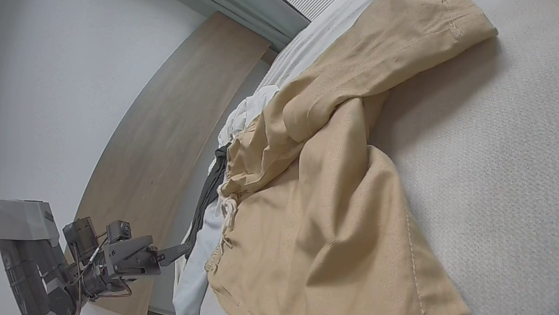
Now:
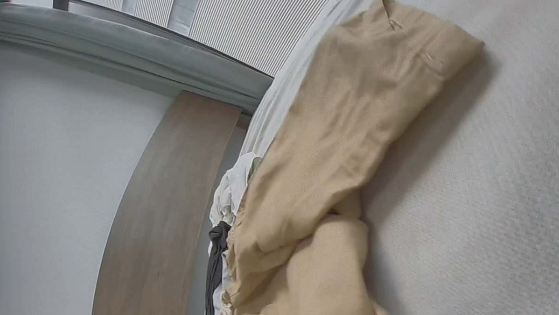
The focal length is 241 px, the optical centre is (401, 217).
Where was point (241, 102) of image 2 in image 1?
[272, 36]
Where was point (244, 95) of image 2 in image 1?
[277, 30]
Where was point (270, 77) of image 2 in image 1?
[308, 19]
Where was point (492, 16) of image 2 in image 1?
[523, 25]
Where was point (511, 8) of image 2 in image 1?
[538, 23]
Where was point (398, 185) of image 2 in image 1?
[415, 130]
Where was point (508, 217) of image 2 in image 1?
[489, 161]
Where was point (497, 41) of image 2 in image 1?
[517, 43]
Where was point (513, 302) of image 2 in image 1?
[478, 216]
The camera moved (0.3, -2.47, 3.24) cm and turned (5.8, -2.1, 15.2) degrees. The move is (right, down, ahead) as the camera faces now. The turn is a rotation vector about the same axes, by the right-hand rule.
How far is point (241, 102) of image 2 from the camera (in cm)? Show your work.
Match in image 1: (272, 36)
Lens distortion: too large to triangulate
Depth by eye ≈ 114.1 cm
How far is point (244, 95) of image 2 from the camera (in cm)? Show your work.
Match in image 1: (277, 30)
Lens distortion: too large to triangulate
Depth by eye ≈ 110.8 cm
